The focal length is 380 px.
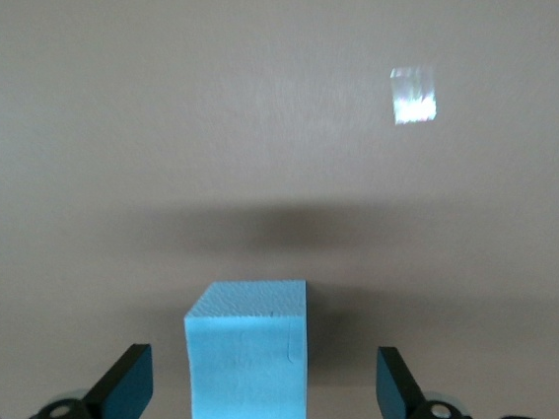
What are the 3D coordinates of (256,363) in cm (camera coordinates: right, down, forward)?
(-1.1, 7.7, 19.2)

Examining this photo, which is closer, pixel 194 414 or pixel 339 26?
pixel 194 414

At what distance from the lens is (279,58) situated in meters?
0.23

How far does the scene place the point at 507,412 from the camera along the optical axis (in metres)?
0.25

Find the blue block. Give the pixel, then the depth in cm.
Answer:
[248,364], 19.3 cm

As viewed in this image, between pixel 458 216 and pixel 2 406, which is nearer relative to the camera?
pixel 458 216

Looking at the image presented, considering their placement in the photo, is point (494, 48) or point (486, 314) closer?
point (494, 48)

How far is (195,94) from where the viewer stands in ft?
0.78

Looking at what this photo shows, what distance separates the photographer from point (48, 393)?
275 millimetres

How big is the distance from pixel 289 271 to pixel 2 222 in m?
0.20

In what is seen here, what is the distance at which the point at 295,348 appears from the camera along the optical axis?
0.623 ft

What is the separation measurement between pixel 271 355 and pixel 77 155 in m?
0.18

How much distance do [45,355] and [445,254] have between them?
0.28 meters

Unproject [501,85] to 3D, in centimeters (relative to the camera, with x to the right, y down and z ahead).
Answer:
(13.2, -7.4, 22.2)

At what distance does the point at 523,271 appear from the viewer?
236 millimetres

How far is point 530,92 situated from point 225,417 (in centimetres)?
25.3

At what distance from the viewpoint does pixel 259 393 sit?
0.638 ft

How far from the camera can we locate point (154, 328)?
0.26m
